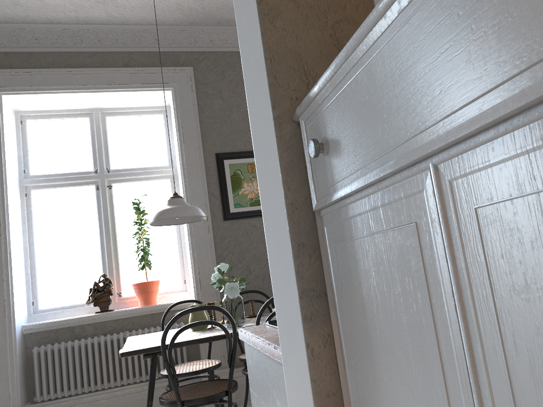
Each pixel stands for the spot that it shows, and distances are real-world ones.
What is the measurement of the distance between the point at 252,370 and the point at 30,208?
3.41 metres

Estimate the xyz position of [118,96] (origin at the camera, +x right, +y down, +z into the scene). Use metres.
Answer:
(-1.54, -0.95, 4.17)

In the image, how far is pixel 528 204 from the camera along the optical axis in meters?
0.34

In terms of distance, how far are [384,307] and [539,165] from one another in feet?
0.96

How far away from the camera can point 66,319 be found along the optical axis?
381 centimetres

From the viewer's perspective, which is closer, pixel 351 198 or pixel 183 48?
pixel 351 198

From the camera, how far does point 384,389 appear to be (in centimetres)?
59

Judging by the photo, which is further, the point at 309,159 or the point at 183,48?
the point at 183,48

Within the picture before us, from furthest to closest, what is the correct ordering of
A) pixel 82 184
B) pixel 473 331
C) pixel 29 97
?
pixel 82 184, pixel 29 97, pixel 473 331

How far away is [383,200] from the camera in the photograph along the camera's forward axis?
54cm

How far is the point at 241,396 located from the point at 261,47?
3636 mm

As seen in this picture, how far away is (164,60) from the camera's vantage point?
13.9 ft

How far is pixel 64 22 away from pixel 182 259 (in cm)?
225

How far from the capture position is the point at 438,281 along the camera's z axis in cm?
45

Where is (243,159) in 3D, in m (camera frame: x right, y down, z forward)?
(-0.44, -0.40, 4.28)

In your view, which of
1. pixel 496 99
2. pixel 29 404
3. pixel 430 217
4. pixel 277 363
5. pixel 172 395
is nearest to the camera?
pixel 496 99

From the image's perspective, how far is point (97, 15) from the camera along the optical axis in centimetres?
385

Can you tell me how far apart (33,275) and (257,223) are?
77.2 inches

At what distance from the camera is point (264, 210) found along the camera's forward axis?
91 cm

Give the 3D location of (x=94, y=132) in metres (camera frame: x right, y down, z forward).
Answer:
(-1.83, -0.66, 4.35)

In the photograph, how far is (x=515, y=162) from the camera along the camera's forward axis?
13.6 inches

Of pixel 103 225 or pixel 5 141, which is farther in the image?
pixel 103 225

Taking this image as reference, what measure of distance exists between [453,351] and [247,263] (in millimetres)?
3750
